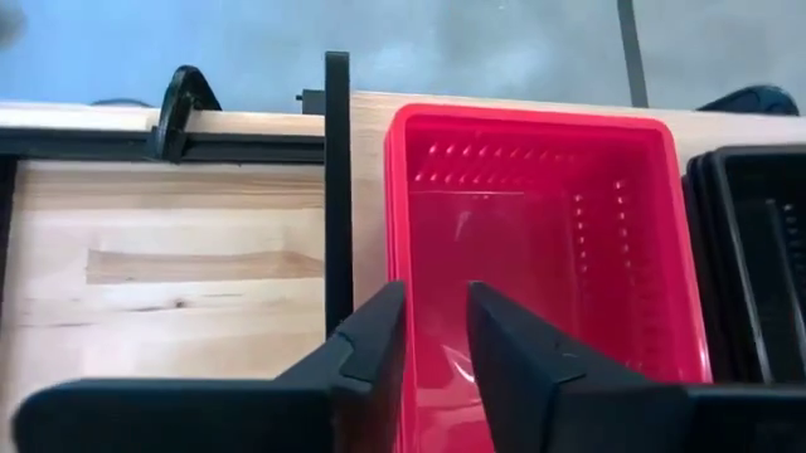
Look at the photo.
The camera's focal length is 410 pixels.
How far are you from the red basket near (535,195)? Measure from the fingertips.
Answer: Around 12.8 centimetres to the red basket.
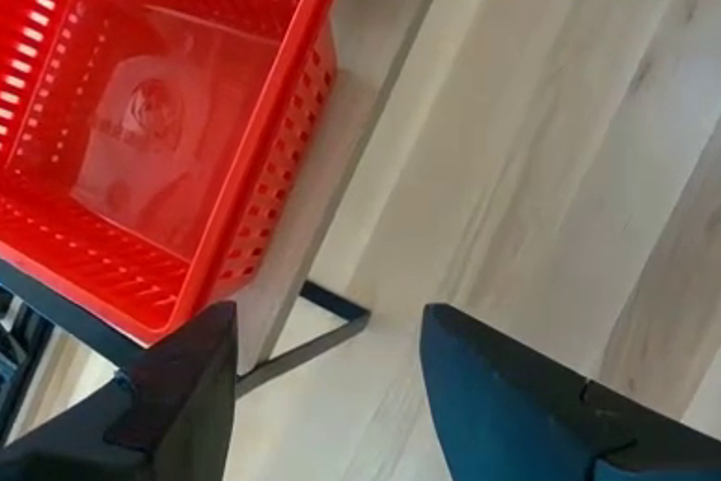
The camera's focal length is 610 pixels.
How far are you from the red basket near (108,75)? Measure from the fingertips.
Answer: Around 18.2 centimetres to the red basket.
